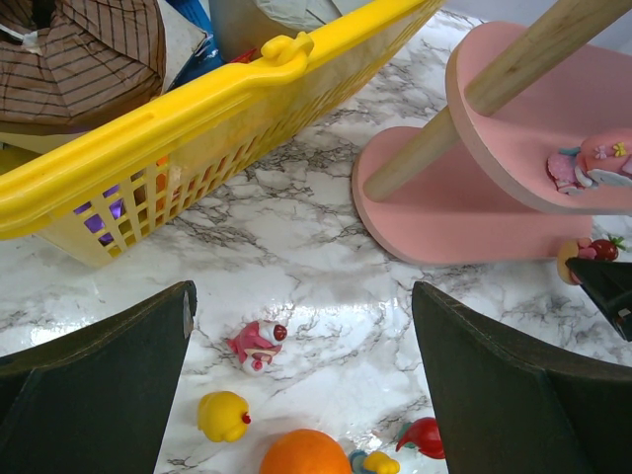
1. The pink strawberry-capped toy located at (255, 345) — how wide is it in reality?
about 4 centimetres
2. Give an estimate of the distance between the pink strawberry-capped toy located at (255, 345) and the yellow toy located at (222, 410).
about 6 centimetres
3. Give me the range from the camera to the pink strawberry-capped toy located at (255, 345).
about 32 centimetres
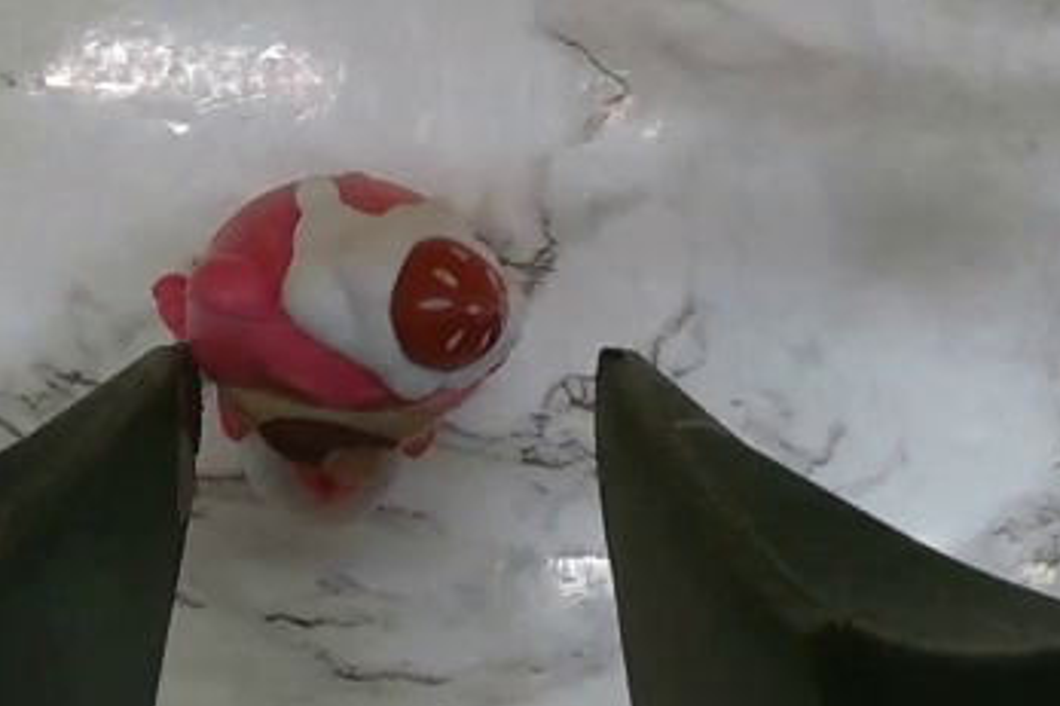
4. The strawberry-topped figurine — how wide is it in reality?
about 4 centimetres
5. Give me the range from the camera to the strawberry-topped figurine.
about 14 centimetres
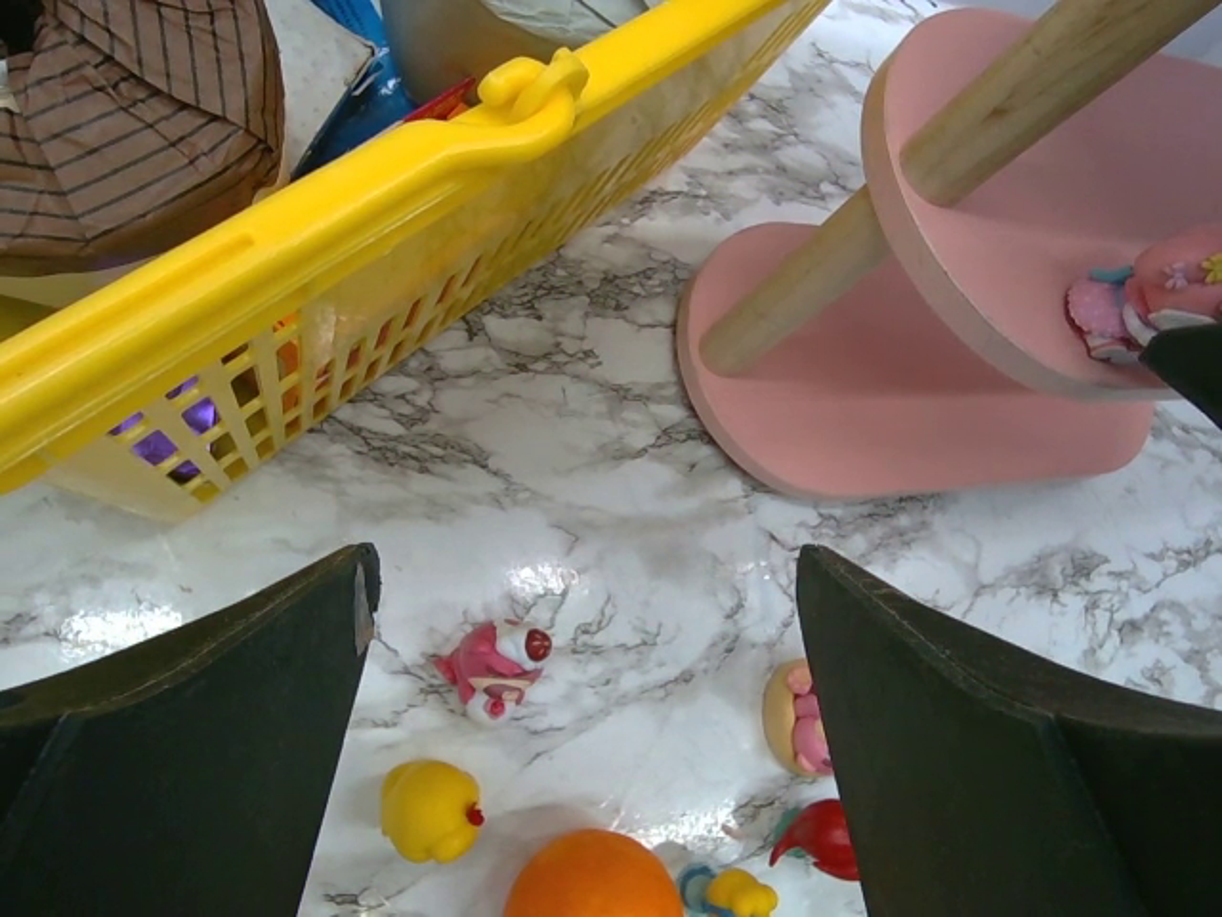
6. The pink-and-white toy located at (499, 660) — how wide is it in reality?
about 4 centimetres
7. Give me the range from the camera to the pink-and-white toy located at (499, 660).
about 31 centimetres
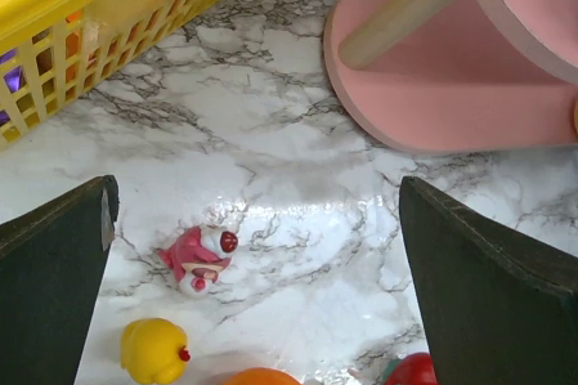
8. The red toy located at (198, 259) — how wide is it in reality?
about 4 centimetres
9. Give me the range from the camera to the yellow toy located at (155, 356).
about 29 centimetres
